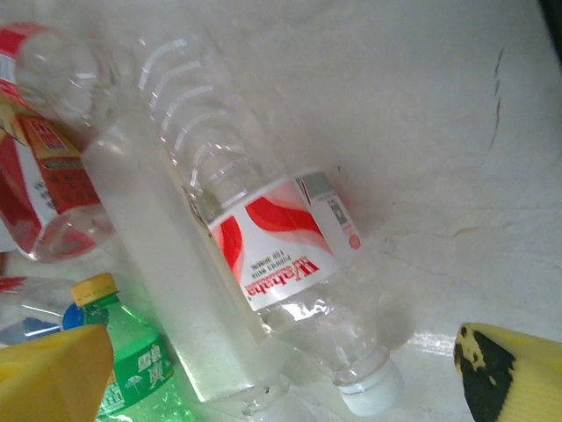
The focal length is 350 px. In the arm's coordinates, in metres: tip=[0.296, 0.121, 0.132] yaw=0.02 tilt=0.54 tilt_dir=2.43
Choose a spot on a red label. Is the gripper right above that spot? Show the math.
Red label: at (18, 37)
Going straight down, the gripper lands at: (346, 271)
Error right in the image ~ -0.209 m
Error up in the image ~ 0.136 m
Image right, in the arm's axes = (cos(yaw), sin(yaw)) = (cos(0.02), sin(0.02)) = (1.000, 0.020)
Image up, in the arm's axes = (-sin(yaw), cos(yaw)) = (-0.020, 1.000)
Move = error right * image right + error up * image up = -0.209 * (1.000, 0.020) + 0.136 * (-0.020, 1.000) = (-0.212, 0.132) m
Goal = tip + move = (0.296, 0.121) + (-0.212, 0.132) = (0.084, 0.253) m
Distance to move = sqrt((-0.212)**2 + 0.132**2) = 0.250 m
Lined up (within 0.02 m)? 0.250 >= 0.02, so no
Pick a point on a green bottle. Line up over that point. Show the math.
Green bottle: at (141, 391)
Going straight down, the gripper lands at: (346, 271)
Error right in the image ~ -0.146 m
Error up in the image ~ -0.104 m
Image right, in the arm's axes = (cos(yaw), sin(yaw)) = (cos(0.02), sin(0.02)) = (1.000, 0.020)
Image up, in the arm's axes = (-sin(yaw), cos(yaw)) = (-0.020, 1.000)
Move = error right * image right + error up * image up = -0.146 * (1.000, 0.020) + (-0.104) * (-0.020, 1.000) = (-0.144, -0.107) m
Goal = tip + move = (0.296, 0.121) + (-0.144, -0.107) = (0.152, 0.014) m
Distance to move = sqrt((-0.144)**2 + (-0.107)**2) = 0.179 m
Lined up before moving (within 0.02 m)? 0.179 >= 0.02, so no
